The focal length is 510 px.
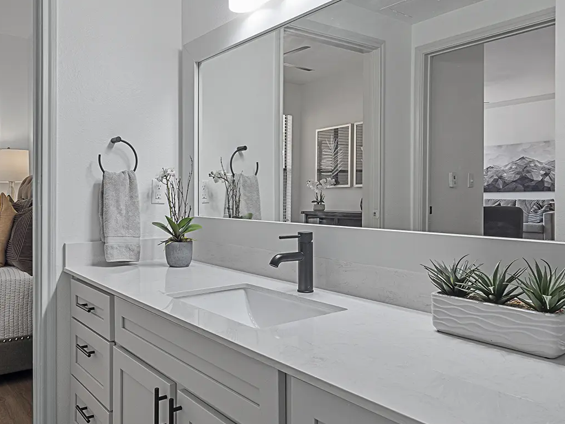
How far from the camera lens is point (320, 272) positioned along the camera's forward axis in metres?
1.80

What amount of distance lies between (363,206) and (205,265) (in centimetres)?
93

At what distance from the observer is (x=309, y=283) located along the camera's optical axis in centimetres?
173

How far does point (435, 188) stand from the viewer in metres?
1.50

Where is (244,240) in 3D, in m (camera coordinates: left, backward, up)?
(0.17, -2.16, -0.12)

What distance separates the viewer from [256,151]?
2.13 meters

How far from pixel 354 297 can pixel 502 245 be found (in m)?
0.50

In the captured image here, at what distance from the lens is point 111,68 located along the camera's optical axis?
7.46ft

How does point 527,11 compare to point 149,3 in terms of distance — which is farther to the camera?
point 149,3

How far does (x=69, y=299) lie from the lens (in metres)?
2.17

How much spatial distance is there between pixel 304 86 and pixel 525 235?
923 millimetres

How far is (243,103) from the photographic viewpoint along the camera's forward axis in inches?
86.7

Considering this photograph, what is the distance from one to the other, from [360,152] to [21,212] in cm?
231

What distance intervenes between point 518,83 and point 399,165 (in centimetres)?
39

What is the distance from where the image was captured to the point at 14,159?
4.39m

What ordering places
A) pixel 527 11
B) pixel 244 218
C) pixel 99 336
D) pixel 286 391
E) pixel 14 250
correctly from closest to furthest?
pixel 286 391
pixel 527 11
pixel 99 336
pixel 244 218
pixel 14 250

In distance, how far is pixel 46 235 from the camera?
210cm

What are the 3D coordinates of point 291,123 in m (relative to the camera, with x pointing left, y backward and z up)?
(-0.03, -1.95, 0.34)

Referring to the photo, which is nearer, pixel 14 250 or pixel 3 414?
pixel 3 414

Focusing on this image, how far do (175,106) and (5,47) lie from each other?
3.11 meters

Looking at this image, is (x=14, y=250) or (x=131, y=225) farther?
(x=14, y=250)

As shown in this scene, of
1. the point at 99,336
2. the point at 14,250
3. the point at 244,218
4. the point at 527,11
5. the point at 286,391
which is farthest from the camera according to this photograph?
the point at 14,250

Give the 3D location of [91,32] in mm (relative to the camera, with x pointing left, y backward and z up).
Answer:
(873, -2198, 818)
